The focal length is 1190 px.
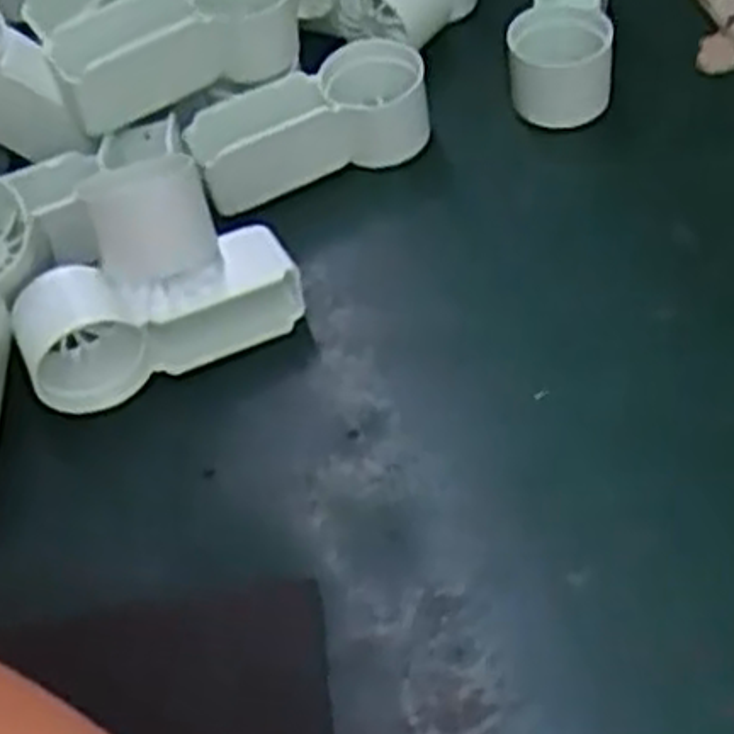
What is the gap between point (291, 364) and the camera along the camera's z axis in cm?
42.4

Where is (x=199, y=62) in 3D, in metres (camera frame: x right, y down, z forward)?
(-0.062, -0.114, 0.458)

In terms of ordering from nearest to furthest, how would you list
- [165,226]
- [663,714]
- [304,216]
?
[663,714]
[165,226]
[304,216]

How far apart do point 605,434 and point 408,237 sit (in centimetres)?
11.4

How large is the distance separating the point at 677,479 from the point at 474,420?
68 mm

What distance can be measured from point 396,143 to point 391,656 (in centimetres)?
20.8

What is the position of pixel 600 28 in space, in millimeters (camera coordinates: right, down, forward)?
(91, -132, 462)

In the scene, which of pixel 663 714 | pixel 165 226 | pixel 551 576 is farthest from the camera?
pixel 165 226

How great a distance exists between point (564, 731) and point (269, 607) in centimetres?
9.8

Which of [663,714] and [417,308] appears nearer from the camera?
[663,714]

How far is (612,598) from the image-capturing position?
348mm

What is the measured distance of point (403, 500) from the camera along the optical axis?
37.7 centimetres

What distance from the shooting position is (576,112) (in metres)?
0.47

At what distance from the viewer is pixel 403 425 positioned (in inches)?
15.44

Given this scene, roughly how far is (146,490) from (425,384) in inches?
3.87

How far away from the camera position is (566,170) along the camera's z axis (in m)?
0.46

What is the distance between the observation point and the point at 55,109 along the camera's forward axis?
450 millimetres

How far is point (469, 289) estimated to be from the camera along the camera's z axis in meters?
0.42

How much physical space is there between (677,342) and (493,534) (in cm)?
9.6

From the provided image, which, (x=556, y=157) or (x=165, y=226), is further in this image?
(x=556, y=157)

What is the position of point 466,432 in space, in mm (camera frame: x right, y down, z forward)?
(33, 21, 387)

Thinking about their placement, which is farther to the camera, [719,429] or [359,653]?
[719,429]

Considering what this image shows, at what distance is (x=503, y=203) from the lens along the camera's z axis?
44.7 cm
